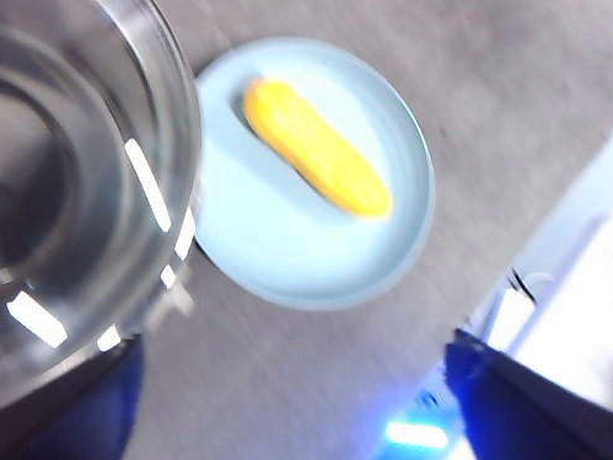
**Question:** If a scanner read the photo column by column starting from the left, which would it reach first: the lid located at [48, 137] or the corn?
A) the corn B) the lid
**Answer:** B) the lid

**Question:** Turn this photo 90° to the right: does the corn end up above or below the lid?
A) below B) above
**Answer:** A) below

